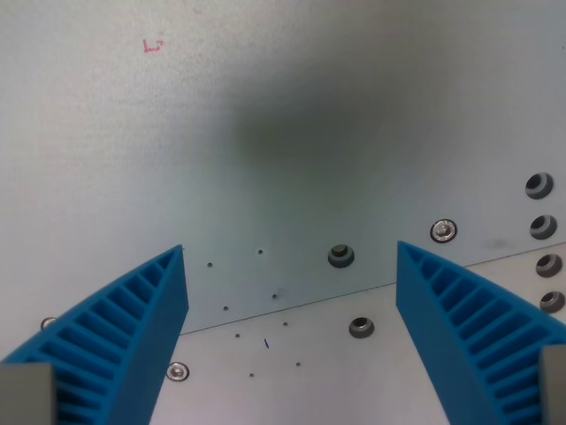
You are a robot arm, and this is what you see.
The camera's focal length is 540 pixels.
Tell me the distance from the camera to the screw at (443, 231).
36.5 cm
Checking: how far is the screw at (443, 231) from the point at (267, 16)?
18.0 cm
between the point at (331, 306) and the point at (500, 81) which is further from camera
The point at (331, 306)
i need the depth for the point at (348, 276)
37.8 cm
How long would a straight line from the point at (331, 306) to the point at (172, 66) be?
19.6 cm
